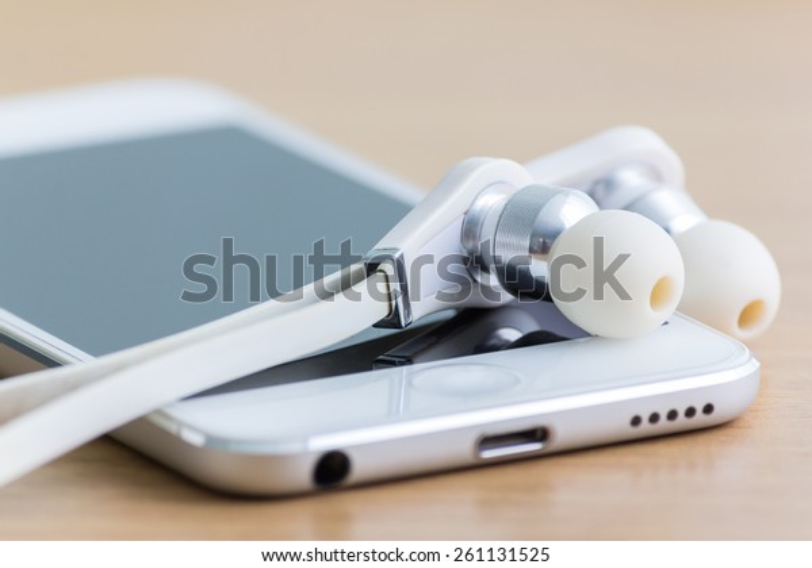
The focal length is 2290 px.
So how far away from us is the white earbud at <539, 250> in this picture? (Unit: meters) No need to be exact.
0.26 m

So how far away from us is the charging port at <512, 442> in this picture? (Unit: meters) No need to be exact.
0.25 m

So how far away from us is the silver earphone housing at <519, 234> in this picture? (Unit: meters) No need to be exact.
0.26 m

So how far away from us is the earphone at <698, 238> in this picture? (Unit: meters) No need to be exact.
0.27 m

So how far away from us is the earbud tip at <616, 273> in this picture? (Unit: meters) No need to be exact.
0.25 m

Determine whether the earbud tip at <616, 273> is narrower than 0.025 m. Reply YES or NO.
YES

